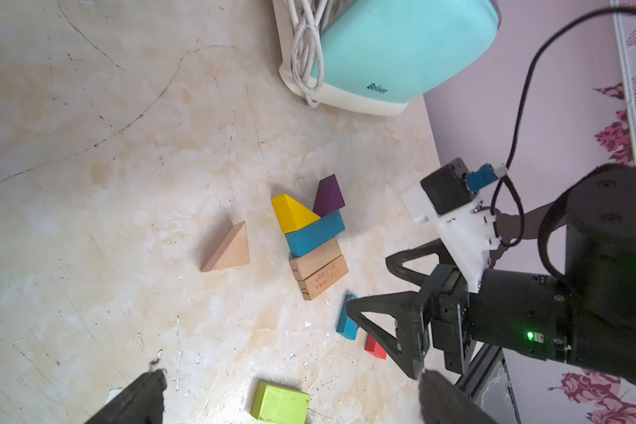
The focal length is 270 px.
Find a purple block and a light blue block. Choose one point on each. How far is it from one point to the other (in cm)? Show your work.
Purple block: pixel (328, 202), depth ≈ 35.1 cm
Light blue block: pixel (314, 234), depth ≈ 33.8 cm
Offset across the image ≈ 4.3 cm
Depth offset = 35.1 − 33.8 = 1.3 cm
Total distance = √(offset across the image² + depth offset²) = √(4.3² + 1.3²) = 4.5 cm
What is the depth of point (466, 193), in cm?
20.5
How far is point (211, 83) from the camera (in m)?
0.302
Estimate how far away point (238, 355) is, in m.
0.275
